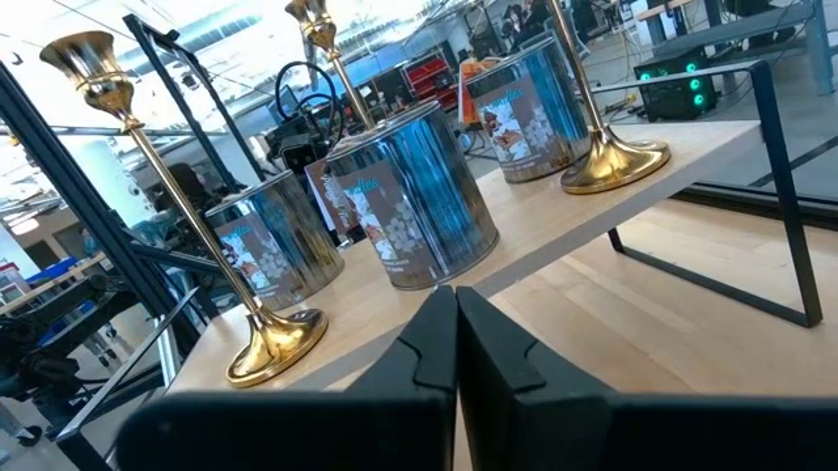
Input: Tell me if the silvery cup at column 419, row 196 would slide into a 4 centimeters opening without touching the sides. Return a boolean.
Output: false
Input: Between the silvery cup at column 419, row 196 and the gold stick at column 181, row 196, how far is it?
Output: 12.8 centimeters
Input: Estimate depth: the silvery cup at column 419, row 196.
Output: 22.2 centimeters
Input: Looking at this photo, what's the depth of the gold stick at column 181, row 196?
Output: 22.7 centimeters
